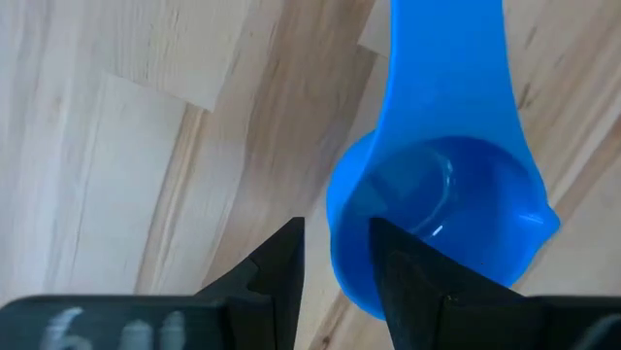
* **lateral correction for the blue cup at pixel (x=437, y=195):** Right.
* **the handle observed depth:** 3.5 inches.
* **alignment offset from the gripper's centerline to the handle:** Right by 1.1 inches, up by 2.2 inches.
* **end effector advance needed to reach the blue cup:** 1.3 inches.
